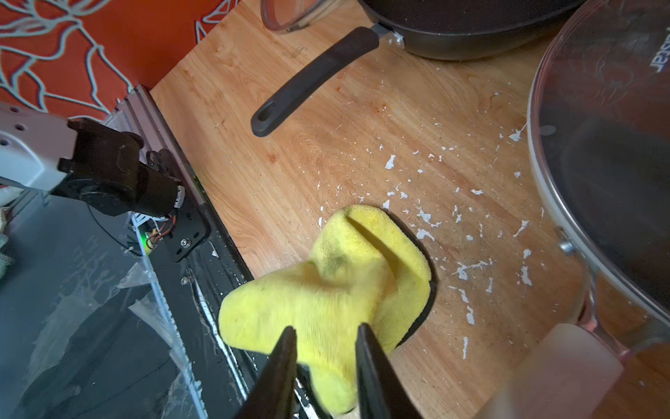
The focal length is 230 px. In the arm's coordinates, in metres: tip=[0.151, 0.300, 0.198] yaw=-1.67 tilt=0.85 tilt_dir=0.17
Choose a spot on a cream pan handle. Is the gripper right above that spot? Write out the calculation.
Cream pan handle: at (561, 381)
Spot straight below the gripper: (366, 316)
Offset right in the image ≈ 0.111 m
Offset up in the image ≈ -0.026 m
Image right, in the arm's axes = (cos(yaw), sin(yaw)) = (cos(-1.67), sin(-1.67)) = (-0.099, -0.995)
Image up, in the arm's axes = (-sin(yaw), cos(yaw)) = (0.995, -0.099)
Move = offset right * image right + offset up * image up = 0.111 * (-0.099, -0.995) + (-0.026) * (0.995, -0.099) = (-0.037, -0.108) m
Target = tip + move = (0.151, 0.300) + (-0.037, -0.108) = (0.114, 0.192) m
Distance to move = sqrt((-0.037)^2 + (-0.108)^2) = 0.114 m
Lined up (within 0.02 m)? 0.114 >= 0.02, so no
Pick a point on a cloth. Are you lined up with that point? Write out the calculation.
Cloth: at (361, 280)
Spot straight below the gripper: (366, 316)
Offset right in the image ≈ -0.007 m
Offset up in the image ≈ 0.027 m
Image right, in the arm's axes = (cos(yaw), sin(yaw)) = (cos(-1.67), sin(-1.67)) = (-0.099, -0.995)
Image up, in the arm's axes = (-sin(yaw), cos(yaw)) = (0.995, -0.099)
Move = offset right * image right + offset up * image up = -0.007 * (-0.099, -0.995) + 0.027 * (0.995, -0.099) = (0.028, 0.004) m
Target = tip + move = (0.151, 0.300) + (0.028, 0.004) = (0.179, 0.304) m
Distance to move = sqrt(0.028^2 + 0.004^2) = 0.028 m
Lined up (within 0.02 m)? 0.028 >= 0.02, so no
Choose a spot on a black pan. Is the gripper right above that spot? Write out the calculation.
Black pan: at (429, 38)
Spot straight below the gripper: (366, 316)
Offset right in the image ≈ 0.079 m
Offset up in the image ≈ 0.254 m
Image right, in the arm's axes = (cos(yaw), sin(yaw)) = (cos(-1.67), sin(-1.67)) = (-0.099, -0.995)
Image up, in the arm's axes = (-sin(yaw), cos(yaw)) = (0.995, -0.099)
Move = offset right * image right + offset up * image up = 0.079 * (-0.099, -0.995) + 0.254 * (0.995, -0.099) = (0.245, -0.104) m
Target = tip + move = (0.151, 0.300) + (0.245, -0.104) = (0.396, 0.196) m
Distance to move = sqrt(0.245^2 + (-0.104)^2) = 0.266 m
Lined up (within 0.02 m)? 0.266 >= 0.02, so no
